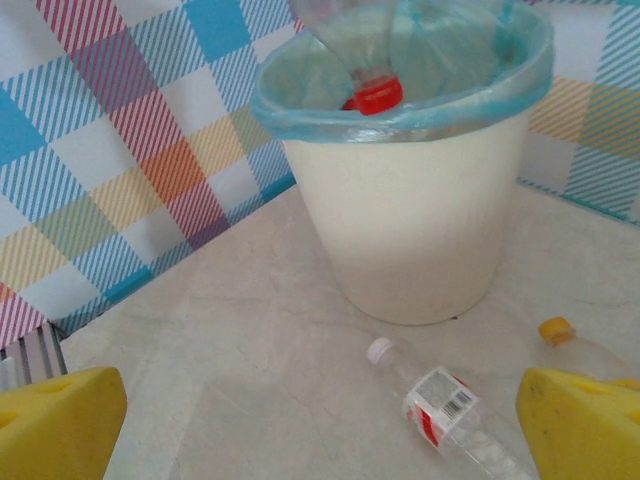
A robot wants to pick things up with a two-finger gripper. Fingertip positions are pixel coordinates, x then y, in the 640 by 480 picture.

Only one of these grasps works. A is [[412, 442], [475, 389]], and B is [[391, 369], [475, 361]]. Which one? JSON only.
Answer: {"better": "A", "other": "slips"}

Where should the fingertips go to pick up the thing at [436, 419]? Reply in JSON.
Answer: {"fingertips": [[395, 411], [492, 425]]}

